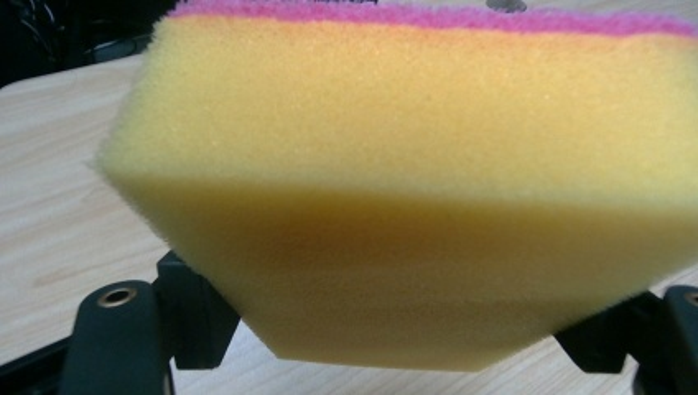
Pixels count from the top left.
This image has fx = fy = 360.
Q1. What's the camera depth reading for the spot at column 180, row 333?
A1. approximately 7.4 centimetres

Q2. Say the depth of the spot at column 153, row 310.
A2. approximately 6.3 centimetres

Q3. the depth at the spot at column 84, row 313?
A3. approximately 6.1 centimetres

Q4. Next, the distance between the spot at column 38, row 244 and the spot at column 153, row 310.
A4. approximately 23.2 centimetres

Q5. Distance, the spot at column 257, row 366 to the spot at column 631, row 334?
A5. approximately 16.6 centimetres

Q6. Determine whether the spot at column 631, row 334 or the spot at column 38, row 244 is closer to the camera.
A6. the spot at column 631, row 334

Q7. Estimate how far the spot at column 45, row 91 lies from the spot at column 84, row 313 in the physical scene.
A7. approximately 36.8 centimetres

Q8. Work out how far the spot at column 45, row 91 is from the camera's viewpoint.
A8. approximately 32.3 centimetres

